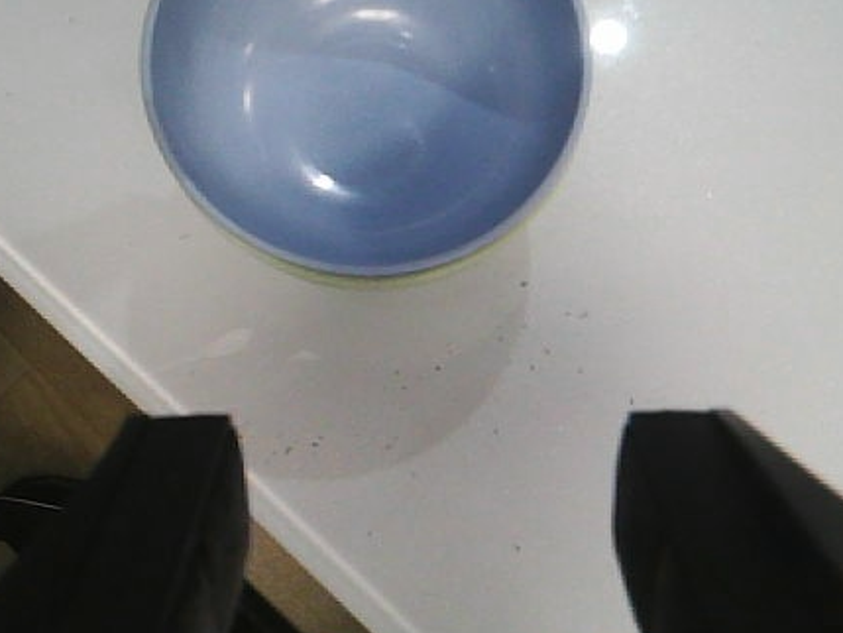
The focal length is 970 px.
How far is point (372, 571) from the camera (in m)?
0.308
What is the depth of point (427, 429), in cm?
32.2
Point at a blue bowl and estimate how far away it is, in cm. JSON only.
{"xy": [364, 50], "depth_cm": 34.6}
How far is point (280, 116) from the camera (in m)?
0.336
